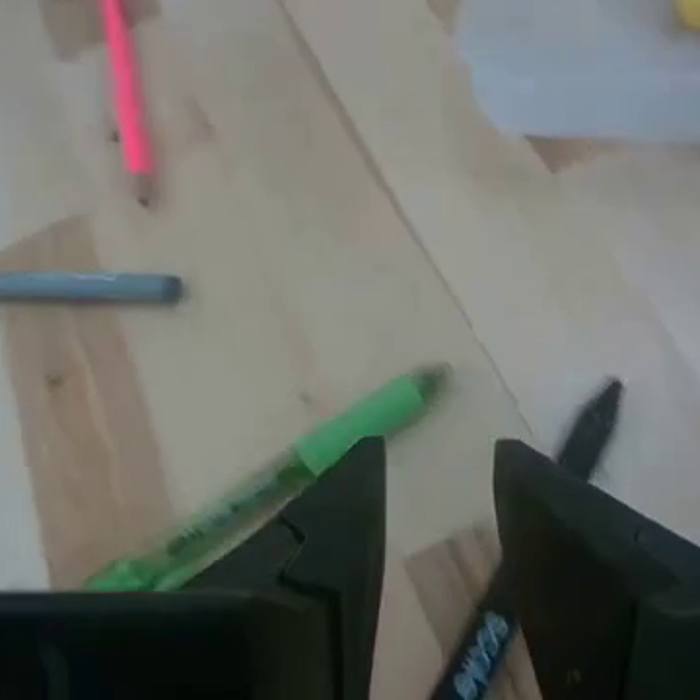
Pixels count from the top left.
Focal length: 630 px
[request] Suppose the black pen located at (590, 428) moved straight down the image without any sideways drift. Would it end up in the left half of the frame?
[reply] no
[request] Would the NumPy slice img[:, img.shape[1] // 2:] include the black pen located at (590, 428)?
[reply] yes
